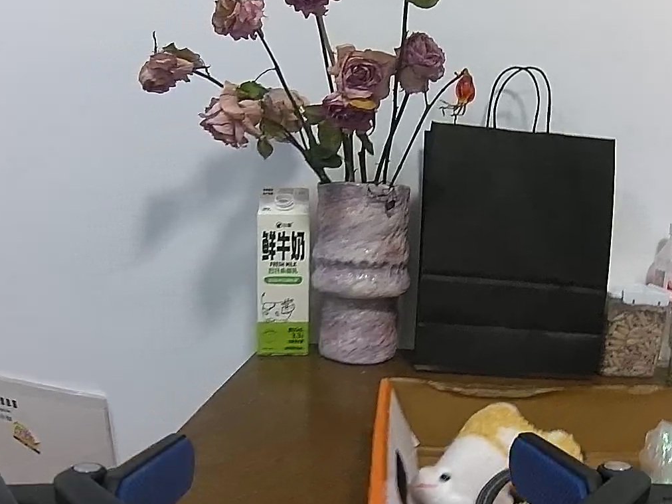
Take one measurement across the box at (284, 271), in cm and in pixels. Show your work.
Real span ≈ 7.1 cm
Edge pixels: (257, 271), (308, 271)
Span in pixels = 308 - 257 = 51 px
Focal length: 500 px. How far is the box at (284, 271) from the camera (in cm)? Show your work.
Depth = focal length × real span / span in pixels = 500 × 7.1 / 51 = 69.6 cm
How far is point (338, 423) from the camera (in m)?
0.489
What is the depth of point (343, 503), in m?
0.355
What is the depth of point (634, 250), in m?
0.692
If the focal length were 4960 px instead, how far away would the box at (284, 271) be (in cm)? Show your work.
Depth = focal length × real span / span in pixels = 4960 × 7.1 / 51 = 690.5 cm
